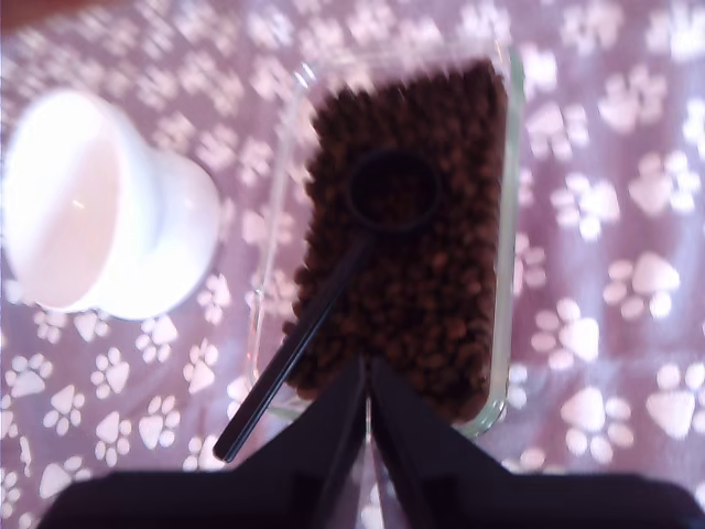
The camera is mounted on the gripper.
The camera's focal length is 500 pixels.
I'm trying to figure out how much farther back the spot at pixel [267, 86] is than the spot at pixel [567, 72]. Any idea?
72 millimetres.
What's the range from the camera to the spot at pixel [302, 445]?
86 millimetres.
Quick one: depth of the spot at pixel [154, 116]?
384 millimetres.
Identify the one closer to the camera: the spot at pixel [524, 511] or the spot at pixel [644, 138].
The spot at pixel [524, 511].
